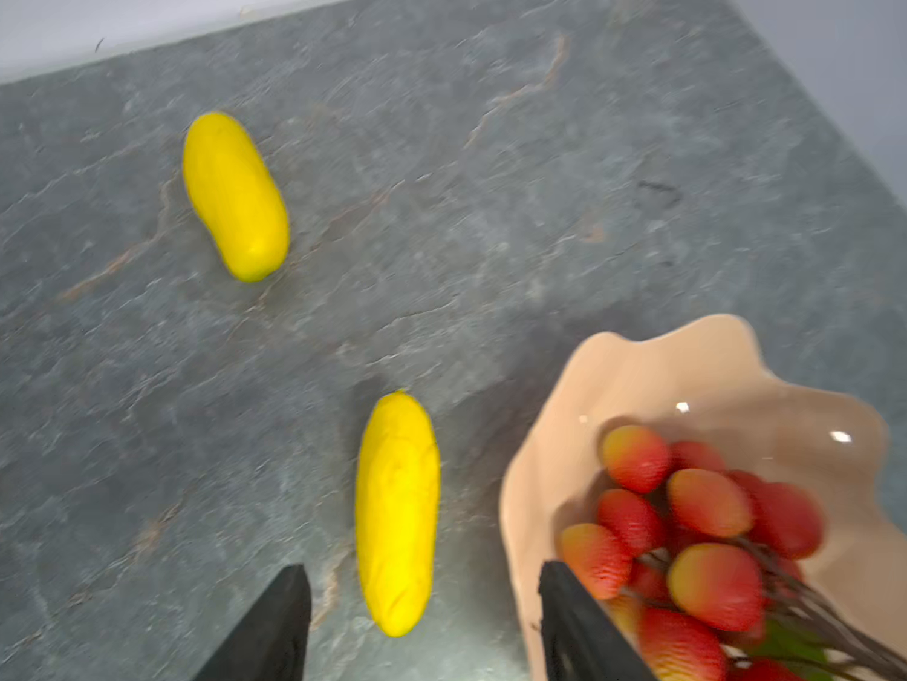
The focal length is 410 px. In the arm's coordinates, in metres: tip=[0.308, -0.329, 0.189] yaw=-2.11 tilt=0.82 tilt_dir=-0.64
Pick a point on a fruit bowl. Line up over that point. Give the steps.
Fruit bowl: at (689, 382)
Where the gripper would land: (384, 551)
Error right in the image ≈ 0.202 m
Error up in the image ≈ 0.093 m
Image right, in the arm's axes = (cos(yaw), sin(yaw)) = (cos(-2.11), sin(-2.11)) = (-0.513, -0.858)
Image up, in the arm's axes = (-sin(yaw), cos(yaw)) = (0.858, -0.513)
Move = error right × image right + error up × image up = 0.202 × (-0.513, -0.858) + 0.093 × (0.858, -0.513) = (-0.024, -0.221) m
New position = tip + move = (0.308, -0.329) + (-0.024, -0.221) = (0.284, -0.550) m
Length of the move = √((-0.024)² + (-0.221)²) = 0.222 m
Lined up before moving (within 0.02 m)? 0.222 ≥ 0.02, so no
